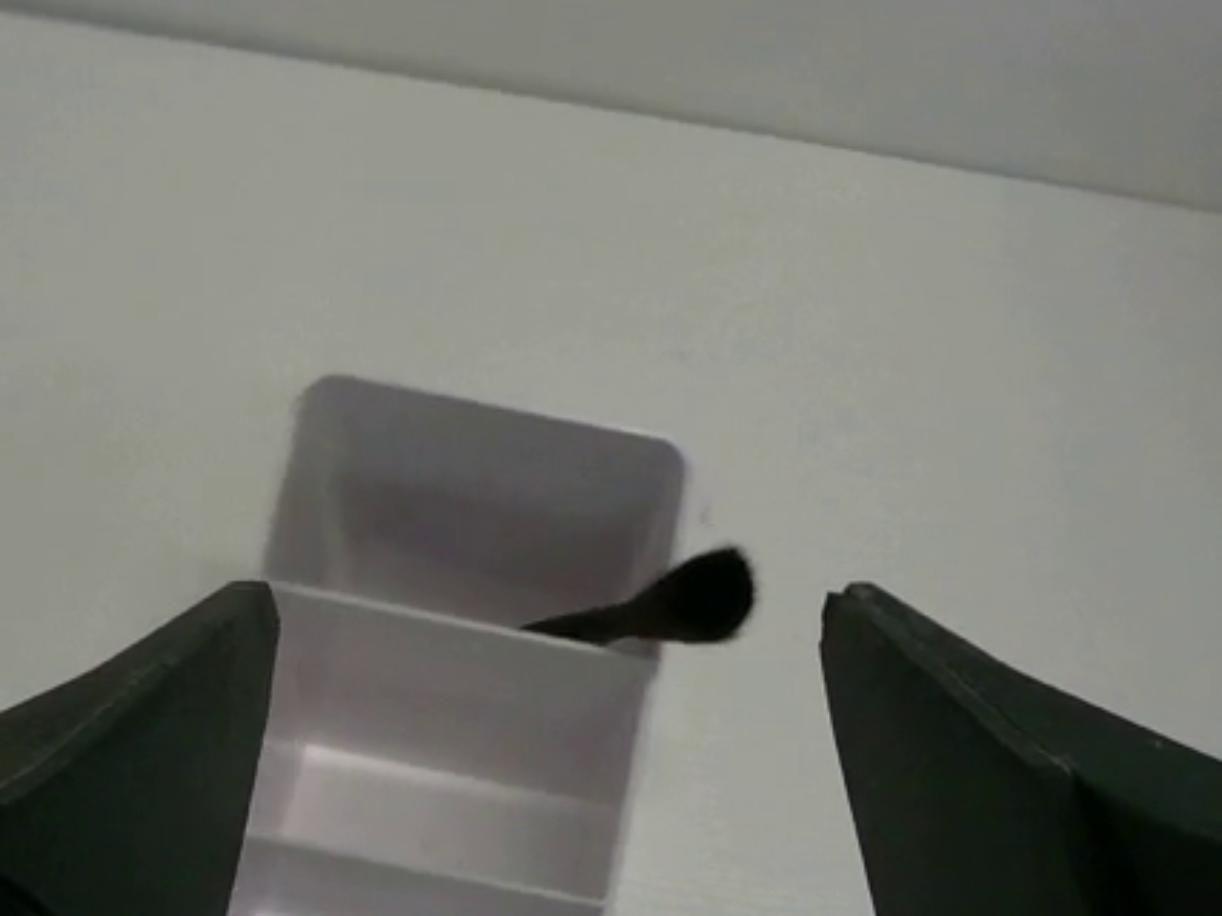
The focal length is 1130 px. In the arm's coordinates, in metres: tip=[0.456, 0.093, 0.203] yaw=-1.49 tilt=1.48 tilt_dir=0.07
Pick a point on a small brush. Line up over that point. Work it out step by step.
Small brush: at (702, 602)
Where the gripper would land: (502, 899)
Gap right in the picture: about 0.040 m
Gap up in the picture: about 0.047 m
Picture right, in the arm's axes = (cos(yaw), sin(yaw)) = (cos(-1.49), sin(-1.49)) = (0.081, -0.997)
Picture up, in the arm's axes = (-sin(yaw), cos(yaw)) = (0.997, 0.081)
Move = gap right * picture right + gap up * picture up = 0.040 * (0.081, -0.997) + 0.047 * (0.997, 0.081) = (0.050, -0.036) m
Goal = tip + move = (0.456, 0.093) + (0.050, -0.036) = (0.506, 0.057) m
Length of the move = sqrt(0.050^2 + (-0.036)^2) = 0.062 m
Lined up to begin with (within 0.02 m)? 0.062 >= 0.02, so no
